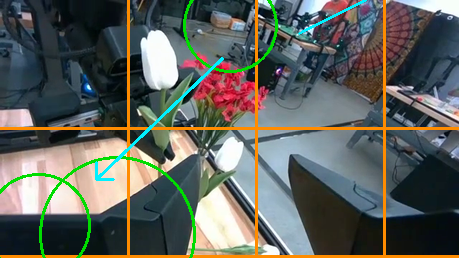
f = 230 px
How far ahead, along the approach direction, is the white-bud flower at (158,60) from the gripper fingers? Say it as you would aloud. Ten centimetres.
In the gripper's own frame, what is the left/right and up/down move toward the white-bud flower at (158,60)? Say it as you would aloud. Left: seven centimetres / up: four centimetres.
